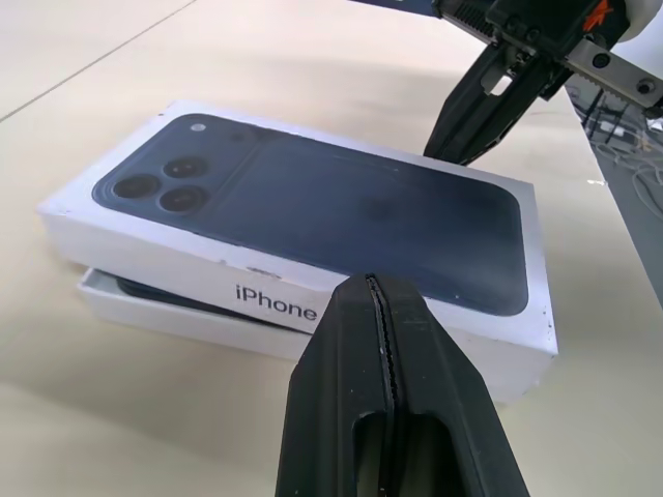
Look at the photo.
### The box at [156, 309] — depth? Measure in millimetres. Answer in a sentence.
From the viewpoint of this photo, the box at [156, 309] is 145 millimetres away.

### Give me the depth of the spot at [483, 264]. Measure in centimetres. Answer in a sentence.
From the viewpoint of this photo, the spot at [483, 264] is 13.6 centimetres away.

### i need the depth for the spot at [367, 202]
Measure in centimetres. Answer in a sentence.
In camera coordinates, the spot at [367, 202] has a depth of 15.3 centimetres.

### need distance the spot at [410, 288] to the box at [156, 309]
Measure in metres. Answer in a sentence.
The distance of the spot at [410, 288] from the box at [156, 309] is about 0.101 metres.

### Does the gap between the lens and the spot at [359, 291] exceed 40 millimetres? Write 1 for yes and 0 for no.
1

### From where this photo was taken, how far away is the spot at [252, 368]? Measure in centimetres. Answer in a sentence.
The estimated depth of the spot at [252, 368] from the camera is 14.7 centimetres.

